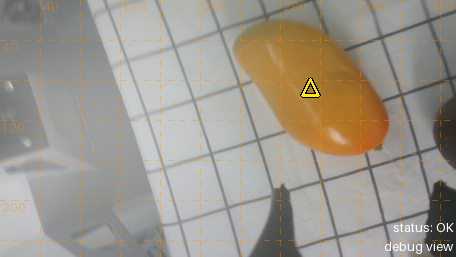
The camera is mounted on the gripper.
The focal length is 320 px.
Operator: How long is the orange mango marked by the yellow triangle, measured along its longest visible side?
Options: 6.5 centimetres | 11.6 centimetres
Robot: 11.6 centimetres
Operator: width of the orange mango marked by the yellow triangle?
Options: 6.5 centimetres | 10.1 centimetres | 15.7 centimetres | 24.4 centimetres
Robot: 6.5 centimetres
